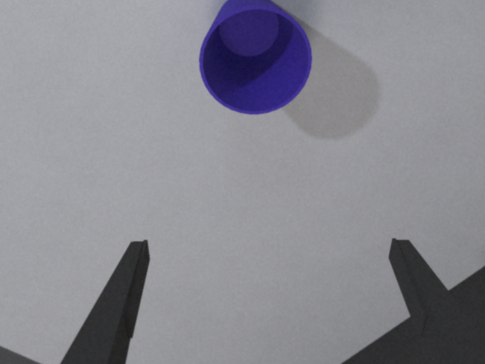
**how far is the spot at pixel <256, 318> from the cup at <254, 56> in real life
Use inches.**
Measured in 3D, the distance from the cup at <254, 56> to the spot at pixel <256, 318> is 15.0 in.

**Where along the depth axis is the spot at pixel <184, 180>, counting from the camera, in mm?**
The z-distance from the camera to the spot at pixel <184, 180> is 578 mm.

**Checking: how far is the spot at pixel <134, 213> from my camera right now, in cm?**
Measured from the camera, the spot at pixel <134, 213> is 60.1 cm away.

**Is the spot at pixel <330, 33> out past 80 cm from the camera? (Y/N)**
N

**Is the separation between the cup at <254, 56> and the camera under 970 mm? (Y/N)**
Y

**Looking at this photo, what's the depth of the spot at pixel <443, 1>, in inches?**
In this image, the depth of the spot at pixel <443, 1> is roughly 19.0 in.

